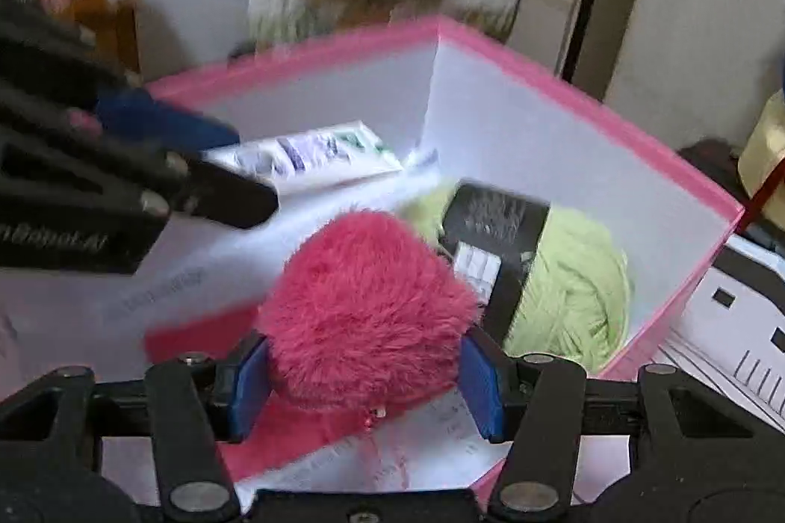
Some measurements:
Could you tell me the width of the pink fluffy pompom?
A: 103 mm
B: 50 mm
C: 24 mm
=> B
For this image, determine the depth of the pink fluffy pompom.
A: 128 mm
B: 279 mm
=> A
